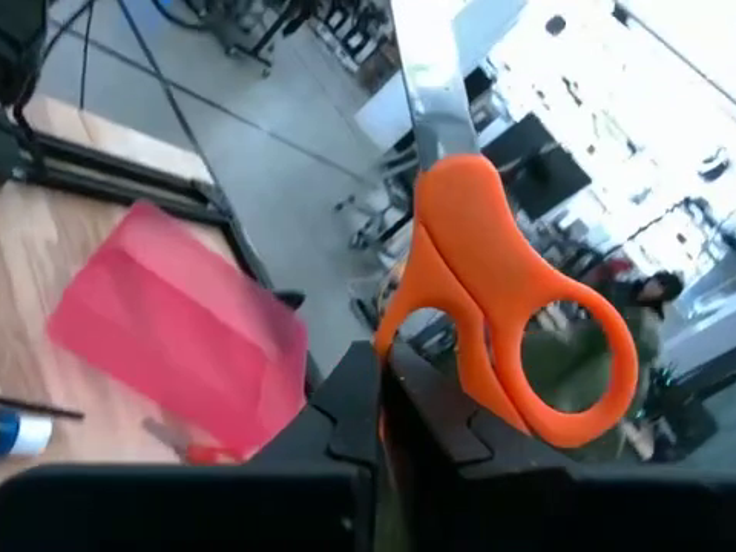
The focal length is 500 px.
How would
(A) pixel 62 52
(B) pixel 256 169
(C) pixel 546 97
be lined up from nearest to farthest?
(A) pixel 62 52 < (B) pixel 256 169 < (C) pixel 546 97

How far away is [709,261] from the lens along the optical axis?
3.988m

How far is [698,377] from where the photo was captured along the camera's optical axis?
3.903 meters

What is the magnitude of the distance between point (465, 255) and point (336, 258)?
3.337 meters

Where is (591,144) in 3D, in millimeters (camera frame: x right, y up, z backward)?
(1879, 1111, -4360)

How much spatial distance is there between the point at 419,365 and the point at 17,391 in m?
0.399

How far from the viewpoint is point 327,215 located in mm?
3830

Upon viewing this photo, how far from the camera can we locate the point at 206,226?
2.353ft

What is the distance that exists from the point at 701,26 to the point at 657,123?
717 millimetres

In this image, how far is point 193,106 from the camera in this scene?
320.6cm

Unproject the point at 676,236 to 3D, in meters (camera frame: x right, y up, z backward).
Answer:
(2.417, 0.307, -4.081)

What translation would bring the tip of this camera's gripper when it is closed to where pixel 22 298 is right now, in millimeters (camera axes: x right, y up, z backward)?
(-309, -1, -308)

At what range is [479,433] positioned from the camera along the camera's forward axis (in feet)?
0.220

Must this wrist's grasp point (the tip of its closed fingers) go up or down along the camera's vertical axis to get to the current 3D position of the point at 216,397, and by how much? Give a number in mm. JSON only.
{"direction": "down", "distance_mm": 99}

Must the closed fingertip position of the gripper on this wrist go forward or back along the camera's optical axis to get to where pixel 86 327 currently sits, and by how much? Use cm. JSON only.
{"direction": "forward", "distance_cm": 30.6}

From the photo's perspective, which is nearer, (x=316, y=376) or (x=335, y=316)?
(x=316, y=376)

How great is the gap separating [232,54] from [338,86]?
1196mm

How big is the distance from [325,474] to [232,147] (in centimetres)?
347.4

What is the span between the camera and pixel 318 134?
4897 millimetres

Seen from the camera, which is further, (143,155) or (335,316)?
(335,316)

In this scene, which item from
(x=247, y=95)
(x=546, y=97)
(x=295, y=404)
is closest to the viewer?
(x=295, y=404)

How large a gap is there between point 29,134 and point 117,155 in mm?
133

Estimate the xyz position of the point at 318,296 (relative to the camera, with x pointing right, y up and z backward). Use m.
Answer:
(-0.294, -0.120, -2.865)

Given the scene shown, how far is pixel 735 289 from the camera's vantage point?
3909 millimetres

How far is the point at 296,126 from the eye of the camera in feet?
14.875

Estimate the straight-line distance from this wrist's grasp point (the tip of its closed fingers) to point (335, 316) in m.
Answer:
2.768

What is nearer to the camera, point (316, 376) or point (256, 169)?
point (316, 376)
